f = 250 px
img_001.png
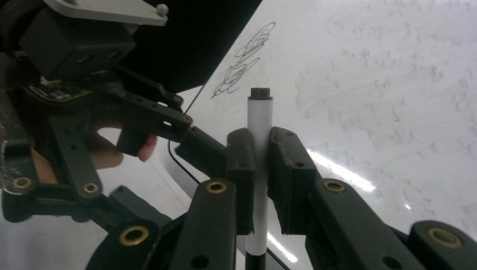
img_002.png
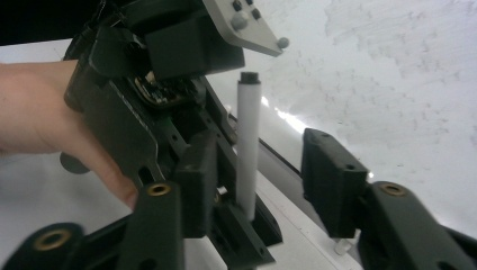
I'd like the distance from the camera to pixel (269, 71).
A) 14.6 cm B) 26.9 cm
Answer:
B)
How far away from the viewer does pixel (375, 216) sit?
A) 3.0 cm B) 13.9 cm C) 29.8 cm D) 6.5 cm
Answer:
D)
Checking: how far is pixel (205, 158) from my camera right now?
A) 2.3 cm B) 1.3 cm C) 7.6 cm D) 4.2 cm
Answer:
C)
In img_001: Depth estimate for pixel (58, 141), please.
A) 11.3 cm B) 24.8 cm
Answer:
A)
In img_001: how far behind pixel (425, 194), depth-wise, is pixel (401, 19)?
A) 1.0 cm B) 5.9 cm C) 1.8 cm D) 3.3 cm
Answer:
B)
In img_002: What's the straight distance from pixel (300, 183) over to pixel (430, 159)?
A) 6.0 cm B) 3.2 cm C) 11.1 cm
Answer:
C)
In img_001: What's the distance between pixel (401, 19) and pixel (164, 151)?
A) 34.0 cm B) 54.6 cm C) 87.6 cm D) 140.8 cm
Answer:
A)
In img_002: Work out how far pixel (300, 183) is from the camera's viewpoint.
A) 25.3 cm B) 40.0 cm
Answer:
A)
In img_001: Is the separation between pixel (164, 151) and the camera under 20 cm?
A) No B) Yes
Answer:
A)
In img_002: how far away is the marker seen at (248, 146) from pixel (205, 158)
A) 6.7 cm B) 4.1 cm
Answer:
B)
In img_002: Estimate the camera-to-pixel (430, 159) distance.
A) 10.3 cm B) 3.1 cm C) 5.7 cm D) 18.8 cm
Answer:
D)
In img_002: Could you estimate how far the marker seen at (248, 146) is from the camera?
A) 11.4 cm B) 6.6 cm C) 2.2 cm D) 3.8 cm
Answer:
A)
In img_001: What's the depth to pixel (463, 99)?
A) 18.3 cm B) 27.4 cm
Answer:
A)
